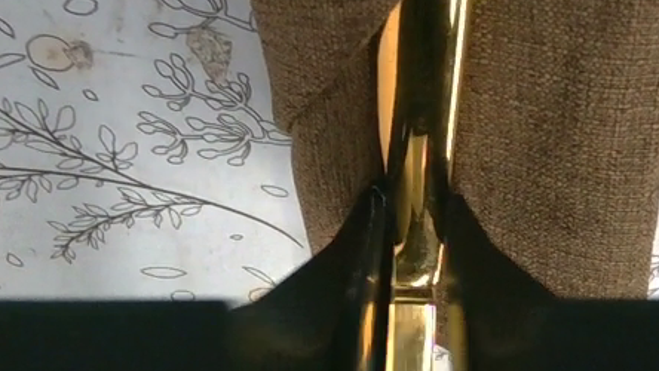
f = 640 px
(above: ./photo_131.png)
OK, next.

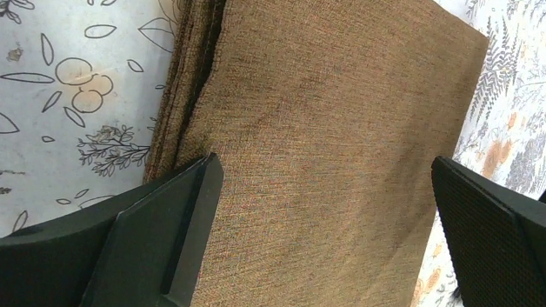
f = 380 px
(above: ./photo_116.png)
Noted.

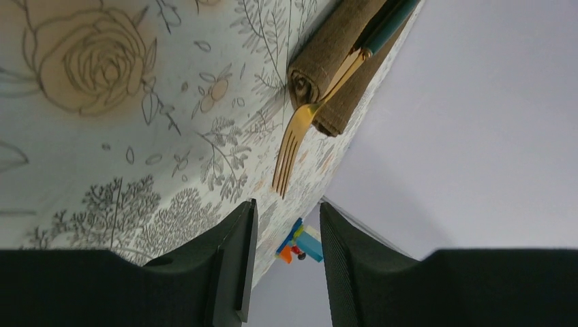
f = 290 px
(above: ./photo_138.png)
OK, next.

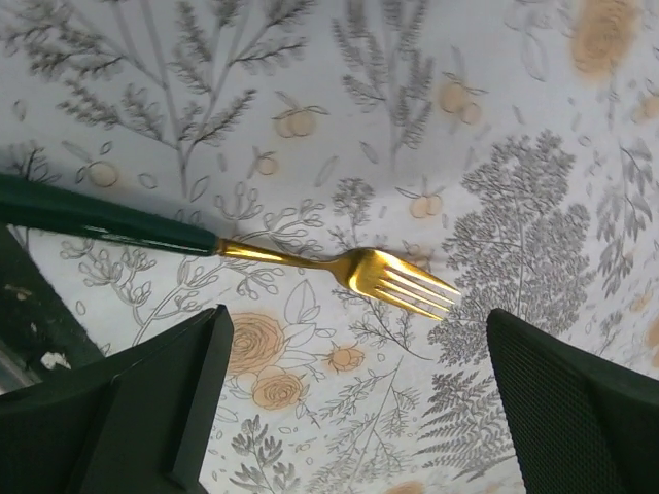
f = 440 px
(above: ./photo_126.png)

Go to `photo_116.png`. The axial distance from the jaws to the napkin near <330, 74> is 55 millimetres.
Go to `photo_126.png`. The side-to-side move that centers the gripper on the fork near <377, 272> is 9 millimetres to the right.
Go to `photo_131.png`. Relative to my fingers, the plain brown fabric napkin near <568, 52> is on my right.
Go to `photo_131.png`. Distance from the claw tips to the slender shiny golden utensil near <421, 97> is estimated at 38 millimetres.
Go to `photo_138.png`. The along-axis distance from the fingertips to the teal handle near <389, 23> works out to 116 millimetres.
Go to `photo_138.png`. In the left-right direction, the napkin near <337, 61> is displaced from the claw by 27 millimetres to the right.
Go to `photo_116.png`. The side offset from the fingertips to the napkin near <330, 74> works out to 4 millimetres to the right.
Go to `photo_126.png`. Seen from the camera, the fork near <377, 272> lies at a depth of 205 millimetres.
